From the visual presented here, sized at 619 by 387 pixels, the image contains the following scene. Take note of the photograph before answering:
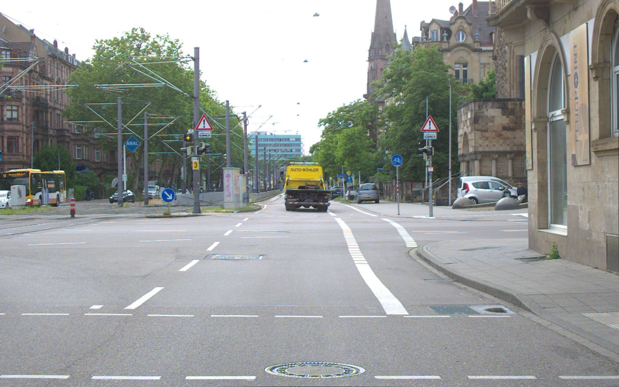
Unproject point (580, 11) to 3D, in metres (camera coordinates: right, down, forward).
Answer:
(4.51, -2.92, 18.24)

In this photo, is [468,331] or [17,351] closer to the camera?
[17,351]

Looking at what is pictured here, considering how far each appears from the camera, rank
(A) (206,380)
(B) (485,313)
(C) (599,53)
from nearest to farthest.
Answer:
(A) (206,380)
(B) (485,313)
(C) (599,53)

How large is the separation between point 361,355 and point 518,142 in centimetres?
6402

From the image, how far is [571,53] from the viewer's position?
18857mm

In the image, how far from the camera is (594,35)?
17.3 meters

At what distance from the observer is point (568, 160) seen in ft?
68.8

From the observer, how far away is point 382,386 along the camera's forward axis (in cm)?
799

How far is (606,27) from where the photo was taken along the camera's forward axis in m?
16.6

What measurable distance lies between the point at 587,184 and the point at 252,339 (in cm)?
921

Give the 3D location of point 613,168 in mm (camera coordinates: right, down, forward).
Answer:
(4557, -306, 16459)

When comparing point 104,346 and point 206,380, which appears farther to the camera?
point 104,346

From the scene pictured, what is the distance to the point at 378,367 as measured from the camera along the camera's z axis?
348 inches

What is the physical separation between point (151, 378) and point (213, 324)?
10.8 feet

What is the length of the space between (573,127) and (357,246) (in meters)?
7.01

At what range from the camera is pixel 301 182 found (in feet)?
218

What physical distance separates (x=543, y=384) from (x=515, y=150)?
64837mm

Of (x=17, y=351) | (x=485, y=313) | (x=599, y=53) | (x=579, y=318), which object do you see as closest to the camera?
(x=17, y=351)

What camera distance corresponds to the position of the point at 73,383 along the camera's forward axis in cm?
804

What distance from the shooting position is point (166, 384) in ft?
26.6

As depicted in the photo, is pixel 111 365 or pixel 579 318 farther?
pixel 579 318

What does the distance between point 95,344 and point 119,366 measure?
118cm

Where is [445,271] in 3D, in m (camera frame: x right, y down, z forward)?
(2.53, 1.48, 20.19)
